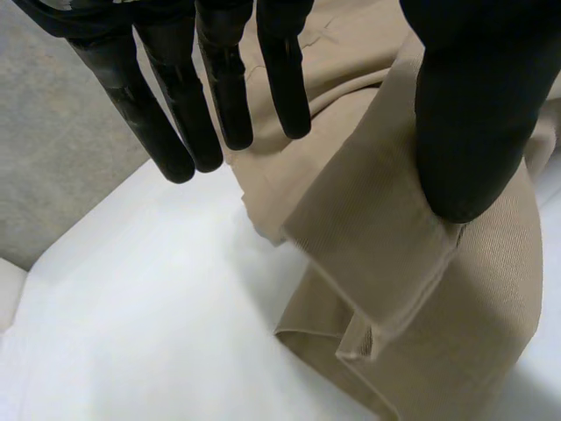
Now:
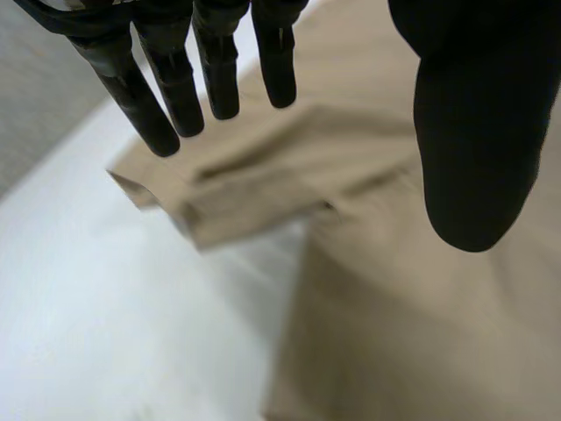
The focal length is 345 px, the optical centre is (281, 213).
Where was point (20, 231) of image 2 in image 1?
[132, 216]
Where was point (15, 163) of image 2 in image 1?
[135, 144]
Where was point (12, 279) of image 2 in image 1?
[120, 268]
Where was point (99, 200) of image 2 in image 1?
[215, 193]
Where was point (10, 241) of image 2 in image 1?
[122, 225]
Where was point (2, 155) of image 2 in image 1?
[125, 135]
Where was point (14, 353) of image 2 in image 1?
[112, 361]
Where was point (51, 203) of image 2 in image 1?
[164, 189]
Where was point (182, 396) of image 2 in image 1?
out of view
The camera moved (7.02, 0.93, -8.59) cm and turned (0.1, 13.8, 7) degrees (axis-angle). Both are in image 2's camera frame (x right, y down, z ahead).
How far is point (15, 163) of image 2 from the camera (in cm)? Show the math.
In image 1: (135, 144)
Lens distortion: small
With the camera's turn undone = (135, 144) rotated by (-0.1, -13.8, -7) degrees = (15, 161)
Shift in y = 161 − 163 = -2 px, too small to triangulate
Depth by eye ≈ 61.5 cm
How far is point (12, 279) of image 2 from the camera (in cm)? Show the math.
In image 1: (120, 268)
Lens distortion: small
With the camera's turn undone = (120, 268) rotated by (-0.1, -13.8, -7) degrees = (14, 305)
Shift in y = 305 − 279 = 26 px
Pixels from centre = 305 − 213 = 92 px
Depth = (focal length × move down − pixels from centre × move ahead) / shift = (345 × 0.93 − 92 × (-8.59)) / 26 = (320.85 − (-790.28)) / 26 = 1111.13 / 26 = 42.7 cm
